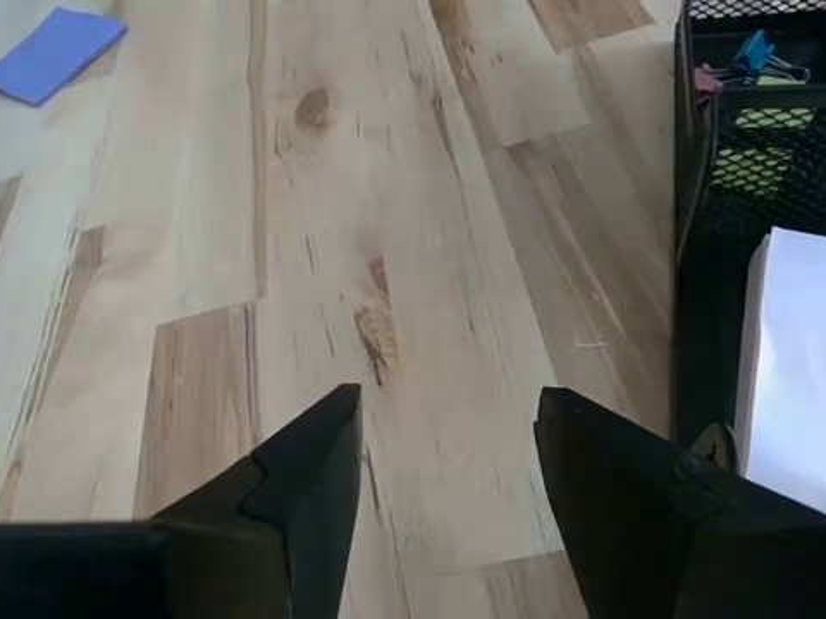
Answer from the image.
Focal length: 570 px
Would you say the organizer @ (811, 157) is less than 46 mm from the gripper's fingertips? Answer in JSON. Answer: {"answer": false}
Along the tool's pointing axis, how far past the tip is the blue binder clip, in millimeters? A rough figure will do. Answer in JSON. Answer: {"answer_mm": 126}
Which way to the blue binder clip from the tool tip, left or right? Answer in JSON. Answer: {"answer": "right"}
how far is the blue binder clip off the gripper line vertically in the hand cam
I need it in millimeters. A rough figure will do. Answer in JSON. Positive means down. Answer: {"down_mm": -72}
